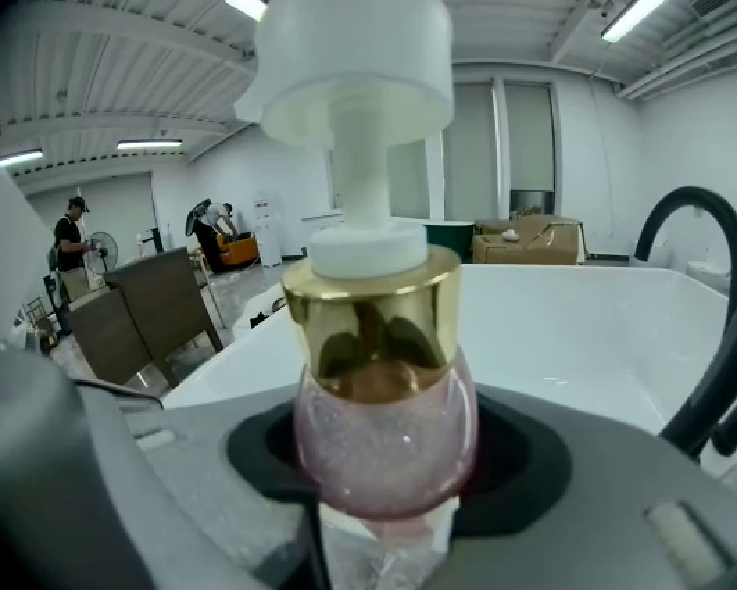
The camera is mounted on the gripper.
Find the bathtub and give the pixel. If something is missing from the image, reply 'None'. x=579, y=317
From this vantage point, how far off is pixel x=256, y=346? Approximately 17.0 inches
